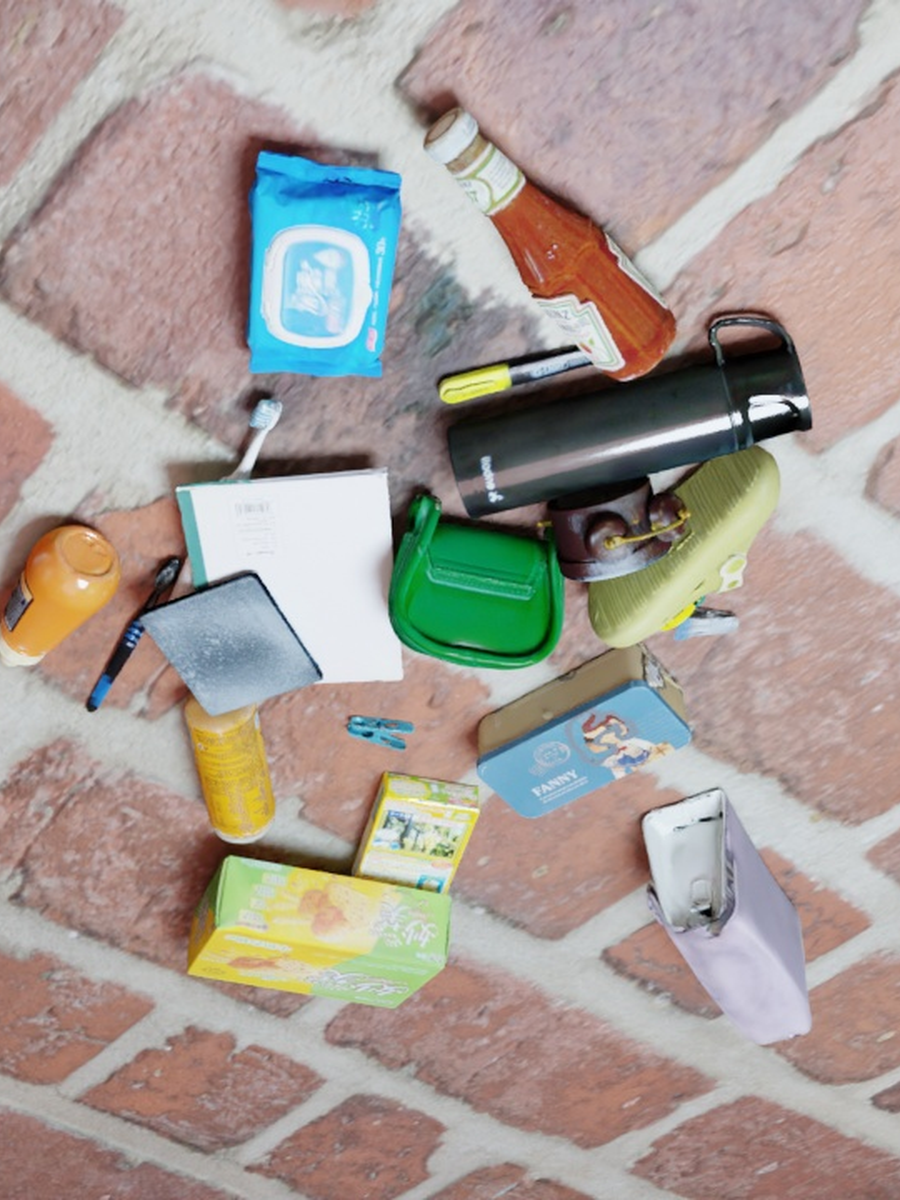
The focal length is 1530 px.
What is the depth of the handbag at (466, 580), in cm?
112.0
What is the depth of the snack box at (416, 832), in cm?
136.6
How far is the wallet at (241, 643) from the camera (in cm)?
116.1
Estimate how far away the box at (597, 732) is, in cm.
126.0
